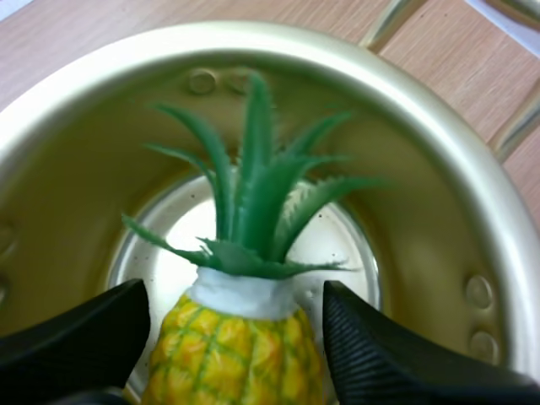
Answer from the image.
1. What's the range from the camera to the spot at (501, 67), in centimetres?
15.6 centimetres
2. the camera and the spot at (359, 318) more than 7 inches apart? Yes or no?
No
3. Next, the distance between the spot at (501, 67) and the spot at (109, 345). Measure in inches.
7.9 inches
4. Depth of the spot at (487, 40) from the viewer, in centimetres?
16.0 centimetres
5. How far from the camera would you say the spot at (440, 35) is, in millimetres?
162 millimetres
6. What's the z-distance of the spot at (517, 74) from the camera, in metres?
0.155 metres
